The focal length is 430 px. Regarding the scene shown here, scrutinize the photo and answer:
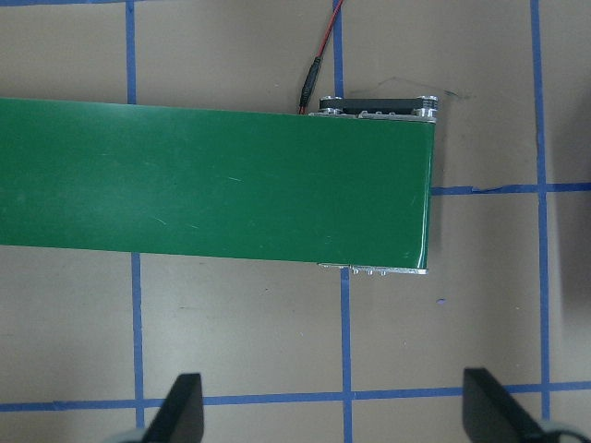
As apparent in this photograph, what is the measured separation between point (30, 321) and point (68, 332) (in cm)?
4.7

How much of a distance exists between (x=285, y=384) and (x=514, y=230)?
332 mm

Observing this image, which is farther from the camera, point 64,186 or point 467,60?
point 467,60

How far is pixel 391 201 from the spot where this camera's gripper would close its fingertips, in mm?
301

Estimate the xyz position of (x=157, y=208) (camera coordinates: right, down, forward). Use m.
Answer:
(-0.146, -0.011, 0.434)

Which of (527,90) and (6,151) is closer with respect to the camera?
(6,151)

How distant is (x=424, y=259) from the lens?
44.0 cm

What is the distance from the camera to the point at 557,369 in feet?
1.697

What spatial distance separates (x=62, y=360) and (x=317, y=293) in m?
0.311

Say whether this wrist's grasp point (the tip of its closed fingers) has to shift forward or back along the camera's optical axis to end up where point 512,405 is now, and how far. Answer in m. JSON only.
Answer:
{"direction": "back", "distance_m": 0.042}

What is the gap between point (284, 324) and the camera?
0.508m

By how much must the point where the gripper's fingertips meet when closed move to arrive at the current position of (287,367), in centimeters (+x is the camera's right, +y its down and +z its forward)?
(-2.7, 11.8, 34.9)

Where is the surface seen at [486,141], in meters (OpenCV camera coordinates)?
(0.222, -0.093, 0.512)

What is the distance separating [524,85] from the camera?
0.512m

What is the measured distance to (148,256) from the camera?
0.503 metres

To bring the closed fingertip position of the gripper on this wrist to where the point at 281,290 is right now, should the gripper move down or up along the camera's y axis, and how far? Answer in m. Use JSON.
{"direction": "down", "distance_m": 0.025}

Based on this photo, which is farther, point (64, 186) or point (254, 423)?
point (254, 423)

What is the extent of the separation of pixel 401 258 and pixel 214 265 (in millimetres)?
216

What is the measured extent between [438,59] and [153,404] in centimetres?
53.3

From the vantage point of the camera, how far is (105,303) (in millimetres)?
502

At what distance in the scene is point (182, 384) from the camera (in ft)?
0.441

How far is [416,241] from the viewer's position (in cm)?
43.9

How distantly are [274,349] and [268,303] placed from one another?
5.6 cm

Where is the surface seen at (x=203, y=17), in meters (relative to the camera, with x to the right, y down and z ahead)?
(-0.115, -0.238, 0.502)

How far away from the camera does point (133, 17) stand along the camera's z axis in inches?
19.71
